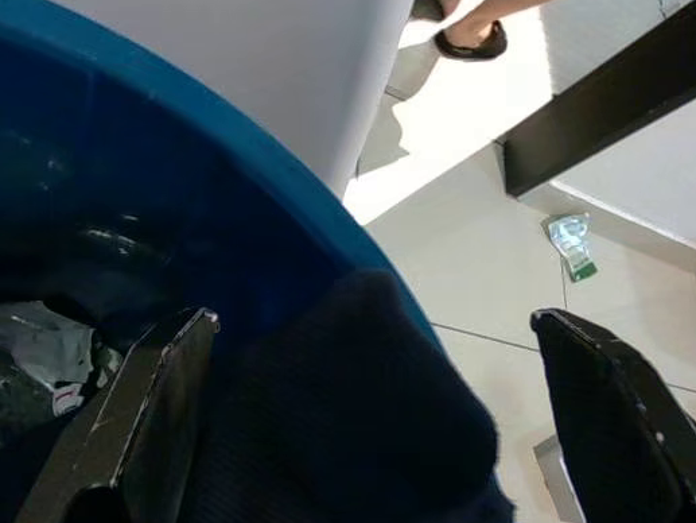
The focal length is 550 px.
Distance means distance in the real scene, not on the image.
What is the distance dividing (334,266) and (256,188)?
3.1cm

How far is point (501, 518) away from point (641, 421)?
43 millimetres

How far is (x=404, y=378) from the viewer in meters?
0.112

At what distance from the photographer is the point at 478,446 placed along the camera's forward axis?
4.29 inches

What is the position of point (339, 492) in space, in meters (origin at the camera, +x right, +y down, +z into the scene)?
(-0.002, 0.042, 0.100)

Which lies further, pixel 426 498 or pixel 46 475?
pixel 426 498

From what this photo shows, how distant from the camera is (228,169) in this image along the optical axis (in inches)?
5.96

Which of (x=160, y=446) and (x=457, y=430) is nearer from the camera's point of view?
(x=160, y=446)

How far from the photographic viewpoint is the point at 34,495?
0.064 m

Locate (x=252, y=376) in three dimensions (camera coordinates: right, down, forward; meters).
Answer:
(-0.018, 0.022, 0.105)

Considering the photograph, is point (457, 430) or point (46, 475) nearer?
point (46, 475)

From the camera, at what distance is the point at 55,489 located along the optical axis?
65 mm

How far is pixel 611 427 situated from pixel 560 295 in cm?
113.1

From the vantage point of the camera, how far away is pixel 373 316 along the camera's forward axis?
0.369 ft

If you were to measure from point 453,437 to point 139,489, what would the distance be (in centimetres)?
6.1

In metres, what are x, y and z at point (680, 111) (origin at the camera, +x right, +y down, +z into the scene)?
(0.564, -0.255, 0.932)

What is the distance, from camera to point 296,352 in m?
0.109

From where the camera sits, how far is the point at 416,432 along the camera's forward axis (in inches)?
4.31

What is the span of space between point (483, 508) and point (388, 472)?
2.0cm

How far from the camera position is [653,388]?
0.081 m

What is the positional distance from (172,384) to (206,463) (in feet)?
0.066
